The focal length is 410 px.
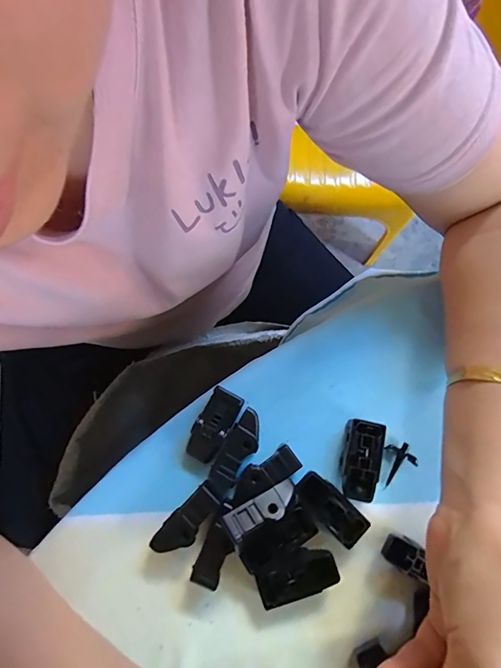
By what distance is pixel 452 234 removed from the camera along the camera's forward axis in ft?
0.91

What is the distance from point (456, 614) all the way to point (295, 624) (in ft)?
0.38

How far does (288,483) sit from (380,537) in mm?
78

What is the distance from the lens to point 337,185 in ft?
2.54

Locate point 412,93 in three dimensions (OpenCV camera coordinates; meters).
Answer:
(0.079, -0.118, 0.201)

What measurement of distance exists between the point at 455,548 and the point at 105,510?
20.9 cm

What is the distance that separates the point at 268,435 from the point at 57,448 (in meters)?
0.35

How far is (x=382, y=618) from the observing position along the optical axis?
25.7 cm

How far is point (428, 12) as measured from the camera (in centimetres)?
18.4

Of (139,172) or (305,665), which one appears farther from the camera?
(305,665)

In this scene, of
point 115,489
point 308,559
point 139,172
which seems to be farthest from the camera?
point 115,489

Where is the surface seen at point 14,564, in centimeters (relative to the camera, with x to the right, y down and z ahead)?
(-14.5, 14.2, 25.2)

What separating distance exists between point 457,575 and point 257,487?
11.3 centimetres

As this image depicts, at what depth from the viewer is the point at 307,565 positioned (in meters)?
0.25

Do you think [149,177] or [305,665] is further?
[305,665]

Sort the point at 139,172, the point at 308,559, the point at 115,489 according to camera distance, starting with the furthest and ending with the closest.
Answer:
the point at 115,489 → the point at 308,559 → the point at 139,172

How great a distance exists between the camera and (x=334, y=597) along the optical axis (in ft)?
0.85

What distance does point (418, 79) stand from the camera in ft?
0.65

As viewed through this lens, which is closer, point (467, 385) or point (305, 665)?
point (467, 385)

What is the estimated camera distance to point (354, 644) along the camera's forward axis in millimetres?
252

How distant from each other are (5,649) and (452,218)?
0.36 m

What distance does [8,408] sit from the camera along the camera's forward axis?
52.7 cm

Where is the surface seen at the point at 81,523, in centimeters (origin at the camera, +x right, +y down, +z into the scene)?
(-11.1, 12.4, 26.9)
